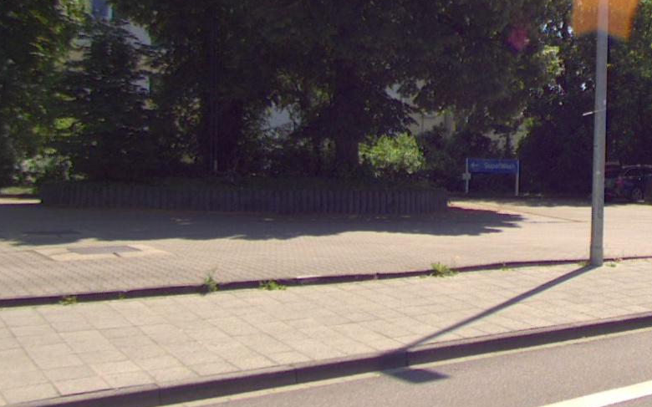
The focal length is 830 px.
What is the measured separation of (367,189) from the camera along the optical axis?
2342cm

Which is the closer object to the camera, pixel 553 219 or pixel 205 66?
pixel 553 219

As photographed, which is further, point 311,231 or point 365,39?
point 365,39

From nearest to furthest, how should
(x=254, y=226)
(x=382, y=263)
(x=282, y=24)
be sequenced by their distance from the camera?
(x=382, y=263)
(x=254, y=226)
(x=282, y=24)

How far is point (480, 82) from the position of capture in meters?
22.0

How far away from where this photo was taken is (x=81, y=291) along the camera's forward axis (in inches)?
363

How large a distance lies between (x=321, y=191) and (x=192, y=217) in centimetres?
411

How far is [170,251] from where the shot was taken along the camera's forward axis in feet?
41.7

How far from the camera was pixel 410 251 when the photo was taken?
42.7 feet

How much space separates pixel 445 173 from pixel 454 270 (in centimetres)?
2665

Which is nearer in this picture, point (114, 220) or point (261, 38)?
point (114, 220)

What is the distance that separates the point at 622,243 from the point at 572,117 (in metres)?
22.4

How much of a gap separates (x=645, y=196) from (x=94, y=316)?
26088mm

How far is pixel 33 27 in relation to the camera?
28569mm

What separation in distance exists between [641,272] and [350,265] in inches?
155

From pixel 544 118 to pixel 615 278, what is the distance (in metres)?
32.2

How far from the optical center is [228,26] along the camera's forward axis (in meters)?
26.7

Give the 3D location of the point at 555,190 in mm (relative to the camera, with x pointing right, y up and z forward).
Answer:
(10679, 535, 37619)

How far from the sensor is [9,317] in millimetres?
7554

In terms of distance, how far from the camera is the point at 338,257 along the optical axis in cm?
1222

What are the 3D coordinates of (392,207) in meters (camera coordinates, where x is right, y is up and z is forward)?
(1.92, -0.13, 23.55)

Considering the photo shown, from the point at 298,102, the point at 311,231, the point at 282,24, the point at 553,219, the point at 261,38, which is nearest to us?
the point at 311,231

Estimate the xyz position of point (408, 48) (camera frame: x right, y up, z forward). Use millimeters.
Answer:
(2086, 3747, 20821)
